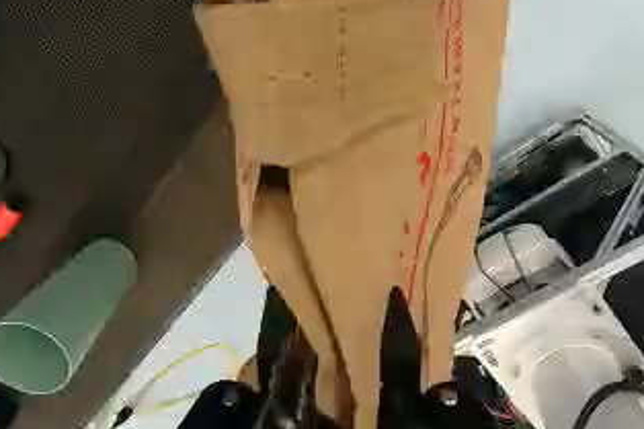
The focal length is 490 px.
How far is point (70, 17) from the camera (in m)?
0.499
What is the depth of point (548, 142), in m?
1.041
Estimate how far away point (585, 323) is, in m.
0.667
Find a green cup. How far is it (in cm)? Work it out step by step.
Position in the image: (33, 352)
Endpoints: (38, 286), (89, 347)
Size in pixels = sqrt((89 - 38)**2 + (347 - 286)**2) = 80 px
True size ~ 8.1 cm
Depth = focal length * true size / size in pixels = 490 * 8.1 / 80 = 49.6 cm
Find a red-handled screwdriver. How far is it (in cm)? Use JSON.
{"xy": [5, 218], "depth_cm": 57.8}
